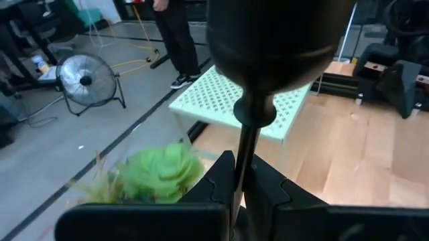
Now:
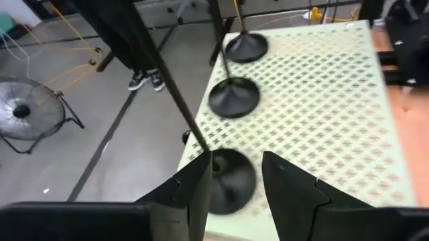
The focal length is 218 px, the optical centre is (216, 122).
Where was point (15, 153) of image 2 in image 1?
[68, 112]
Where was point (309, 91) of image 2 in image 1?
hidden
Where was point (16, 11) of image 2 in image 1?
[105, 9]
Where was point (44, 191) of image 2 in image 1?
[79, 147]
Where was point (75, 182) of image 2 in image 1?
[104, 147]
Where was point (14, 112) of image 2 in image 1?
[81, 79]
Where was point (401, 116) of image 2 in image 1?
[346, 117]
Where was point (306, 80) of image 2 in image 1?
hidden
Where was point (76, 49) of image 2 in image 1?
[140, 47]
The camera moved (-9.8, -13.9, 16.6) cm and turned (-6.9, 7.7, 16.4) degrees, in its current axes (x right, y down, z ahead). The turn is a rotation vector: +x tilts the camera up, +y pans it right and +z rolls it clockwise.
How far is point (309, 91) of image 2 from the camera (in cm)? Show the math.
Match in image 1: hidden, so can't triangulate
Depth by eye ≈ 26.3 cm
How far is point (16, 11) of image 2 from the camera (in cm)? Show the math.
Match in image 1: (105, 9)
Lens distortion: small
With the camera's turn undone = (105, 9) rotated by (6.9, -7.7, -16.4) degrees = (18, 8)
Disparity in y = 8 - 11 = -3 px, too small to triangulate
Depth by eye ≈ 355.1 cm
